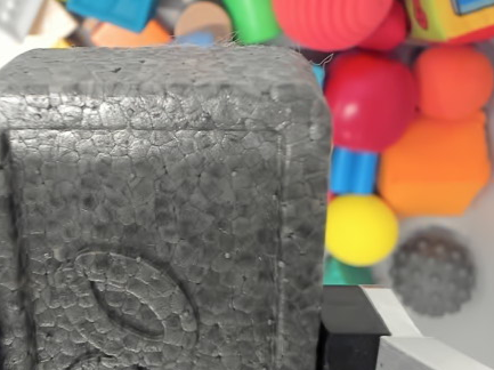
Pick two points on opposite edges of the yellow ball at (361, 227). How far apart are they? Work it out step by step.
Physical span ≈ 6.0 cm
Endpoints: (361, 195), (361, 266)
Span in the image = 266 - 195 = 71 px
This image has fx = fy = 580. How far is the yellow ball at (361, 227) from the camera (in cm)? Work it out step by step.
Distance = focal length · physical span / span in the image = 580 · 6.0 / 71 = 49.0 cm
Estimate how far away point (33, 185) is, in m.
0.085
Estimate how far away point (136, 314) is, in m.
0.091
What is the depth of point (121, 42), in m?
0.453
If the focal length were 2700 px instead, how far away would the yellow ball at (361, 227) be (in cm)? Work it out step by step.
Distance = focal length · physical span / span in the image = 2700 · 6.0 / 71 = 228.2 cm
